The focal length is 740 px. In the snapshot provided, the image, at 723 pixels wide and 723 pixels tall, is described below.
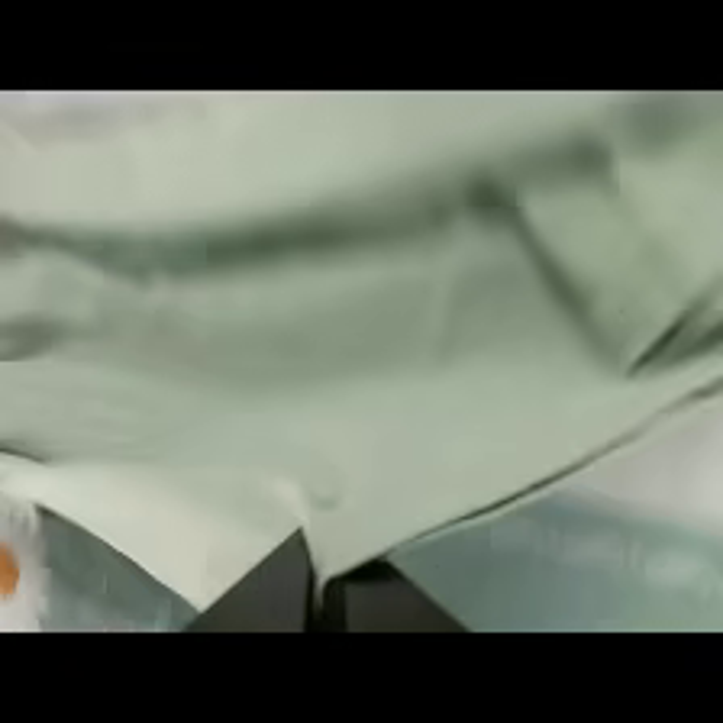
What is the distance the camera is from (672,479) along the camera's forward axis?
30.0 centimetres

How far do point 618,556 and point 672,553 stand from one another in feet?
0.071

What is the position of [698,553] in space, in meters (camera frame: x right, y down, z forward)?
(0.154, 0.061, 0.297)

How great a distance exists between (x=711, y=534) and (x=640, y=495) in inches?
1.14

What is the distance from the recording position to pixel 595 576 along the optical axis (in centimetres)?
32.1

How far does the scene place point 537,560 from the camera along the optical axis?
336 millimetres

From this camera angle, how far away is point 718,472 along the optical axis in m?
0.291

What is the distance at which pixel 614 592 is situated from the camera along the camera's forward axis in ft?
1.038

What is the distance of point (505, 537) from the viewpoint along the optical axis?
34.4 cm

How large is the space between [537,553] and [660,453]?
2.77 inches

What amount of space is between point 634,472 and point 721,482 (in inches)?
1.25

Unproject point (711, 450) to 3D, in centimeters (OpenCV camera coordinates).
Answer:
(15.6, 1.9, 29.2)

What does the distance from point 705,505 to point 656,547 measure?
0.086ft

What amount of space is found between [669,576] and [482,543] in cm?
8.1

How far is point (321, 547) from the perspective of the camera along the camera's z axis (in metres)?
0.188

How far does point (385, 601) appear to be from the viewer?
14.3 centimetres

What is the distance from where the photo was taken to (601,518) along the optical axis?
31.8 cm

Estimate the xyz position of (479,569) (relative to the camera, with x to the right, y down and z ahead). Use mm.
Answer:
(79, 80, 353)
